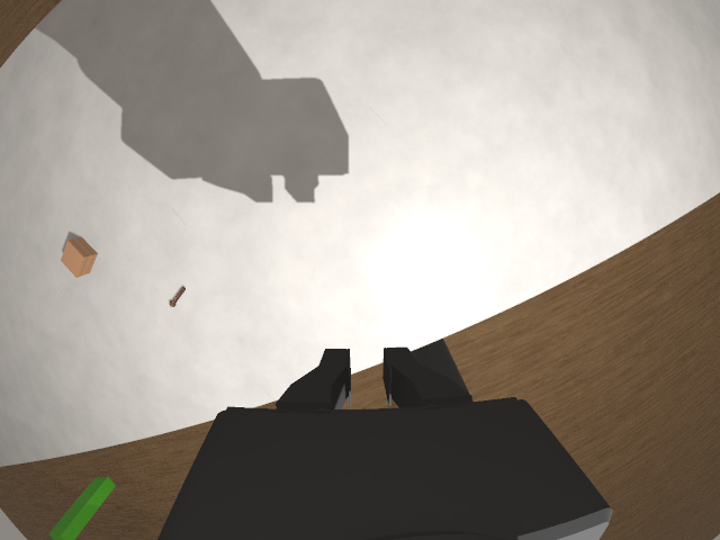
> how far is the bolt seen at [177, 297] from the block seen at [79, 257] in real life
Measure in cm.
14.2 cm
> What distance separates the bolt seen at [177, 297] from the camera? Measure in cm.
36.7 cm
> Let me know the depth of the block seen at [79, 257]. Measure in cm.
33.9 cm
